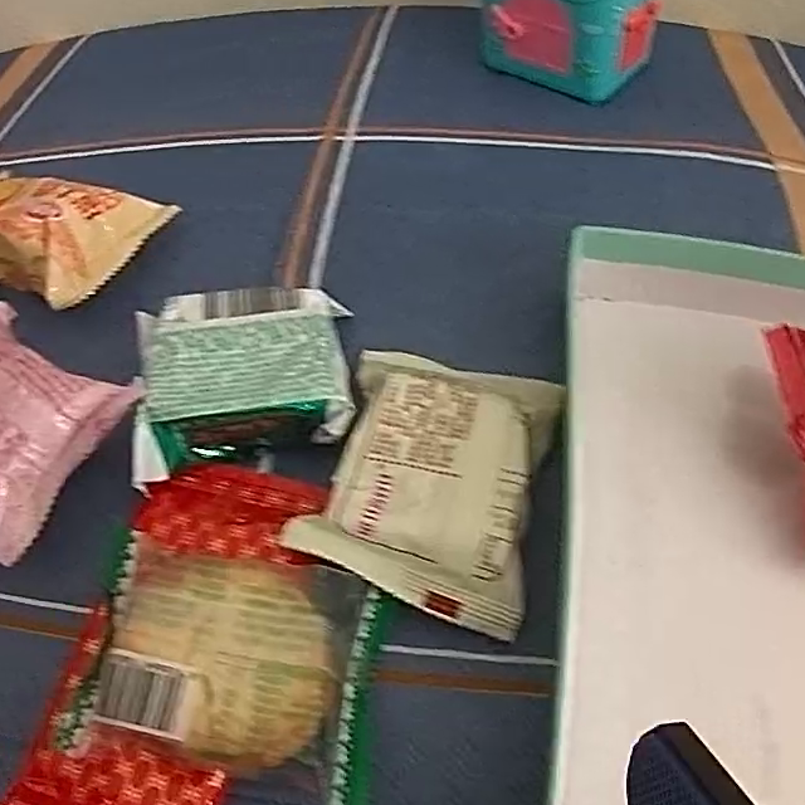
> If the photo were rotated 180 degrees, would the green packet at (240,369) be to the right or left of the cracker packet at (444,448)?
right
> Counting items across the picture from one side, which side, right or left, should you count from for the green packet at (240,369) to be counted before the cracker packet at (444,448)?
left
